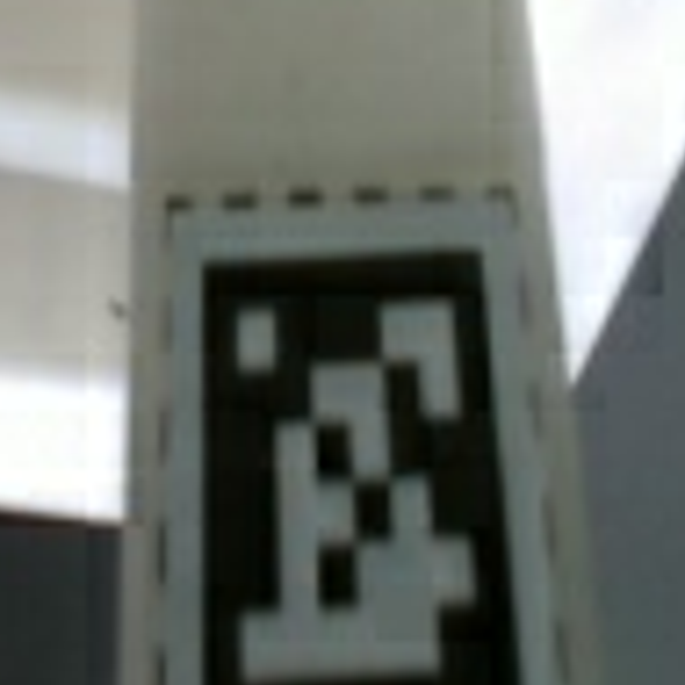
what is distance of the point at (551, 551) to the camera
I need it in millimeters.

71 millimeters

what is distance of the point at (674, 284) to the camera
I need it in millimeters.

194 millimeters

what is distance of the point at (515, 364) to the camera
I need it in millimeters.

73 millimeters

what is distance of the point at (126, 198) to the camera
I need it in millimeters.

161 millimeters

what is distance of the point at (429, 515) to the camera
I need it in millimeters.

70 millimeters

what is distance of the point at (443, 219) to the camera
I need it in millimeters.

82 millimeters

